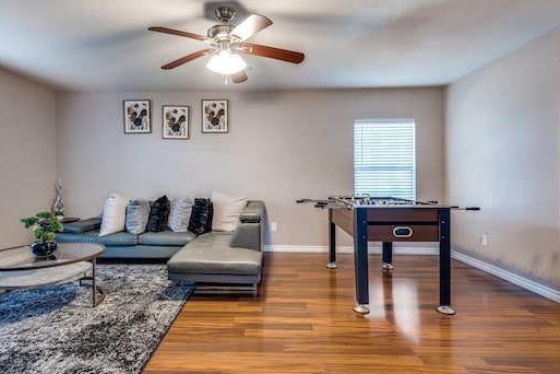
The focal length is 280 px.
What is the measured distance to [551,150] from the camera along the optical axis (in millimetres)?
2843

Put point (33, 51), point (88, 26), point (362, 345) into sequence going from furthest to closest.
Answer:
point (33, 51), point (88, 26), point (362, 345)

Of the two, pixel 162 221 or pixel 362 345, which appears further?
pixel 162 221

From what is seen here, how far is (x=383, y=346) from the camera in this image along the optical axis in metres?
1.98

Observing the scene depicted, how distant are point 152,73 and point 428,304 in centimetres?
398

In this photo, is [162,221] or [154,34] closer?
[154,34]

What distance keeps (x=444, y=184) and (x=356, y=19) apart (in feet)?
9.70

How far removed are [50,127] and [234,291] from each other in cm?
386

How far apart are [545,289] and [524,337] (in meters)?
1.08

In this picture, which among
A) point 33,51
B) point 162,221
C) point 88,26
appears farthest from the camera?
point 162,221

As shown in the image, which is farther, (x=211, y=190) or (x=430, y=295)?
(x=211, y=190)

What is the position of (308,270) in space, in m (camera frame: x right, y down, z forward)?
(0.32, 1.01, 3.48)

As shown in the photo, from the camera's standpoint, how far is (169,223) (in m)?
3.80

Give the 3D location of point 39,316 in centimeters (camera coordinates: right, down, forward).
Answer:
(-196, 105, 214)

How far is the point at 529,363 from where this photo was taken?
186cm

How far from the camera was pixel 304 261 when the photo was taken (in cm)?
384

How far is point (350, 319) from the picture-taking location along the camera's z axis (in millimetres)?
2321

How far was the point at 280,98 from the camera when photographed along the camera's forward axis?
4.33 metres

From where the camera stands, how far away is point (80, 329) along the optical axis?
1981 millimetres

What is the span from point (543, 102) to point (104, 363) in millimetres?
4226

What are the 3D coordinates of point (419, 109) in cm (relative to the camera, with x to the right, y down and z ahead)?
(204, -114, 440)

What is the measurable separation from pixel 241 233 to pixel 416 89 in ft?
11.2

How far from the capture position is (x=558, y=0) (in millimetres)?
2338
